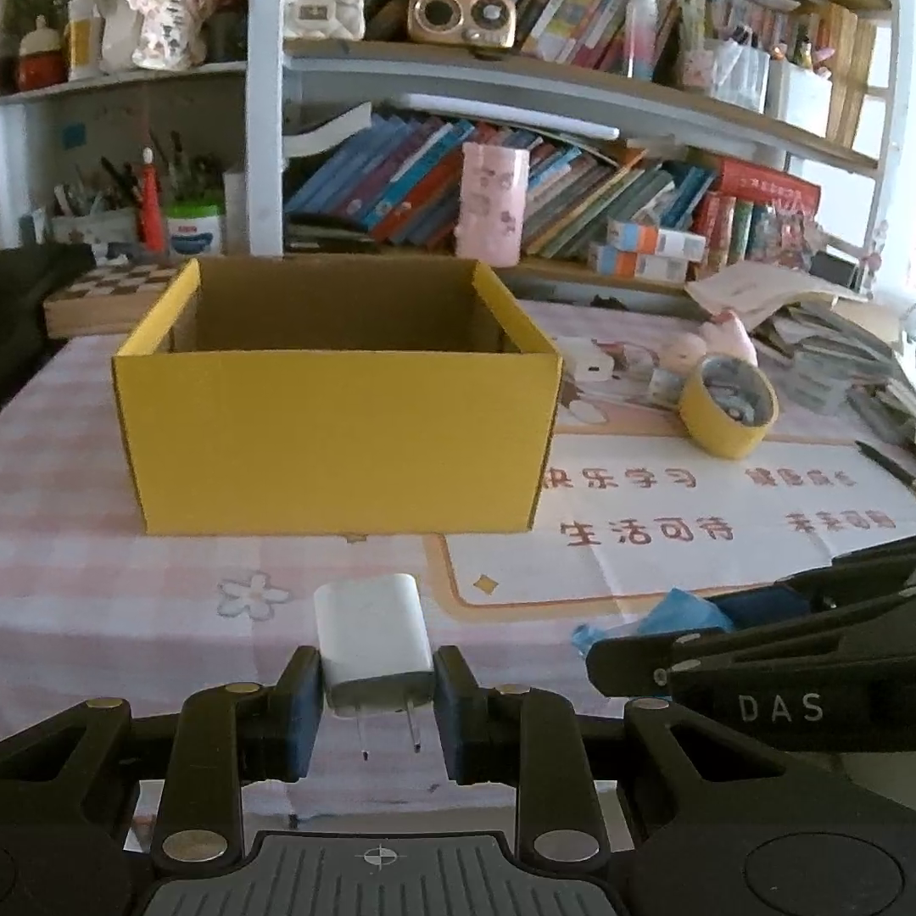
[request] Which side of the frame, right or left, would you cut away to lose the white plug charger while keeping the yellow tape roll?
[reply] left
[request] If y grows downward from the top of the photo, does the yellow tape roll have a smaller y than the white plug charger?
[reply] yes
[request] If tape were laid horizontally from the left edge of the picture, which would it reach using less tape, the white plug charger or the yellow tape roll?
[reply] the white plug charger
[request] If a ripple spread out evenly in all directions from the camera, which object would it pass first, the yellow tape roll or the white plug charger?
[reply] the white plug charger
